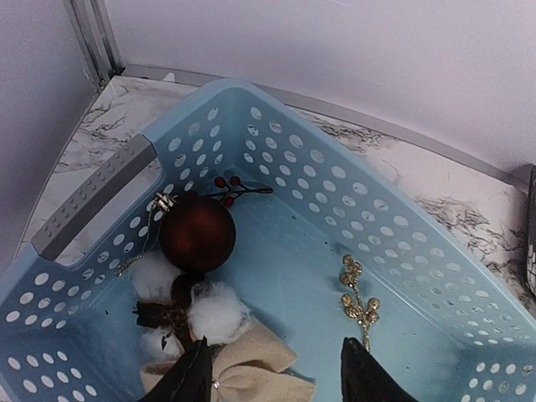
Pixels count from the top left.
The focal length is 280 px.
Q1. If the camera had to dodge the blue basket at pixel x=453, y=337, which way should it dodge, right or left?
A1. left

Q2. With columns numbered from the right edge, is the column shift that would bring the blue basket at pixel x=453, y=337 to the centre positive or negative?
A2. positive

